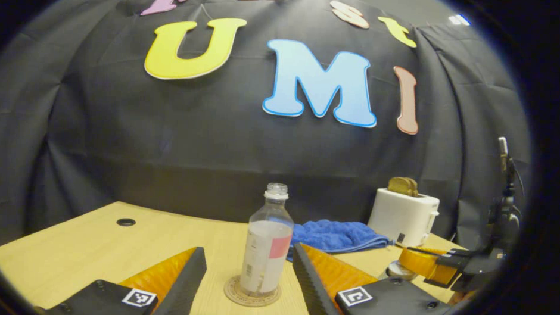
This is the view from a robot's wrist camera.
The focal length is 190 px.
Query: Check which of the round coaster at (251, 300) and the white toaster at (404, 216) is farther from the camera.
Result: Of the round coaster at (251, 300) and the white toaster at (404, 216), the one farther from the camera is the white toaster.
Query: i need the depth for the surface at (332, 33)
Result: The camera sees the surface at (332, 33) at a depth of 55.7 cm.
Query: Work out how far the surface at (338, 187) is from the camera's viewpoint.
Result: The surface at (338, 187) is at a depth of 56.4 cm.
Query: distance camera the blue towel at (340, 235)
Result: The estimated depth of the blue towel at (340, 235) from the camera is 43.9 cm.
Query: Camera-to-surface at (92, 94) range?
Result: The z-distance from the camera to the surface at (92, 94) is 41.9 cm.
